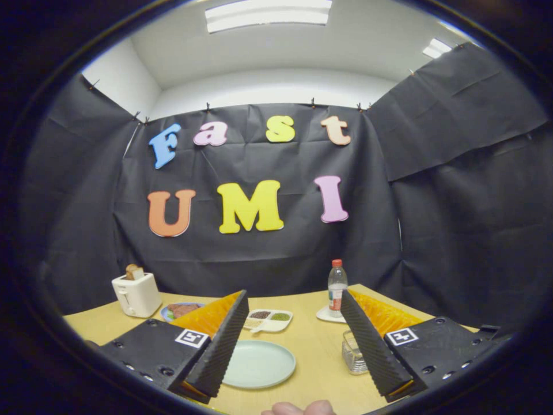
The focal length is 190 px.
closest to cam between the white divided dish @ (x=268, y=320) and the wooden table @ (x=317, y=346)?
The wooden table, I think.
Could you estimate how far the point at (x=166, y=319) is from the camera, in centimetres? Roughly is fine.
42 cm, roughly.
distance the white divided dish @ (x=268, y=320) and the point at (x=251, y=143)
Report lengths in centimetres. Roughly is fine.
Estimated: 103 cm.
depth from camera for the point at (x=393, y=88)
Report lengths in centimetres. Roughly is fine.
Estimated at 76 cm.
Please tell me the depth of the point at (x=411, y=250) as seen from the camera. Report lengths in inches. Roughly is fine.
Depth: 32 in.
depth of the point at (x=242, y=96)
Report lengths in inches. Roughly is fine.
Maybe 43 in.
